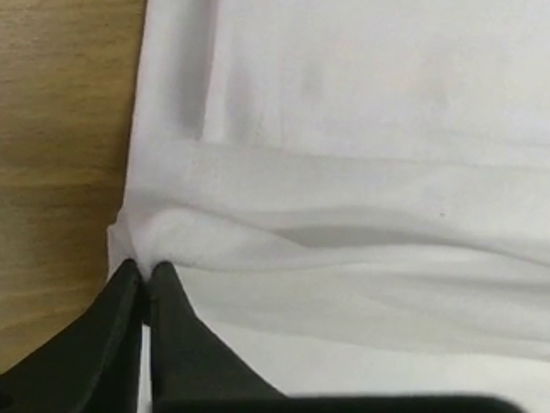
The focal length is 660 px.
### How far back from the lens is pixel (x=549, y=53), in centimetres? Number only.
17.5

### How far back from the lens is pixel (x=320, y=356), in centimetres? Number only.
19.0

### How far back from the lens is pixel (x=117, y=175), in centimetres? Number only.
15.9

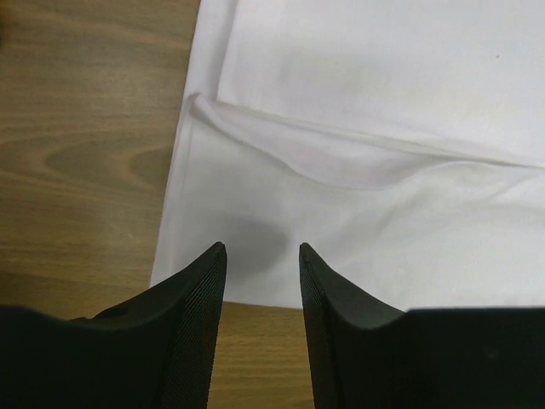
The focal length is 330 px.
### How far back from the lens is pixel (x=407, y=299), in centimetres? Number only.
19.3

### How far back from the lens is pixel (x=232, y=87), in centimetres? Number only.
14.8

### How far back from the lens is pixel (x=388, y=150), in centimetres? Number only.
16.4

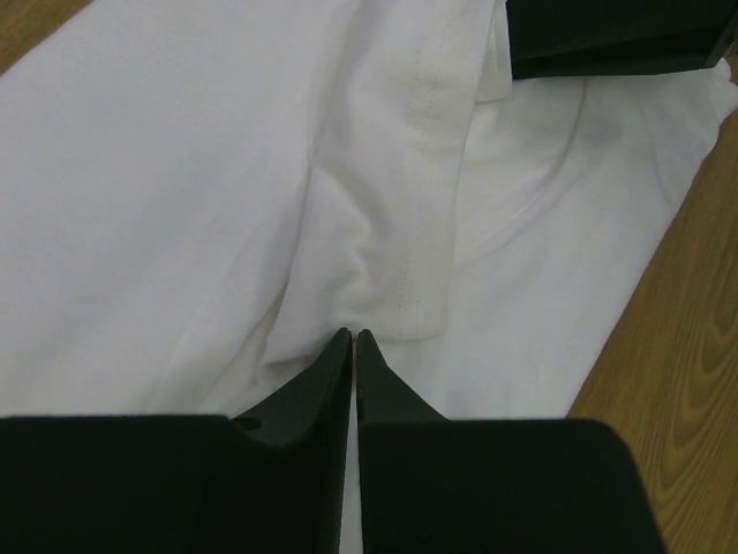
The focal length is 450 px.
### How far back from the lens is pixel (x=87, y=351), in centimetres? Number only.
13.7

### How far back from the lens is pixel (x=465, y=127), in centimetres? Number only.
15.8

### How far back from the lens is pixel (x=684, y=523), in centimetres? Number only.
20.2

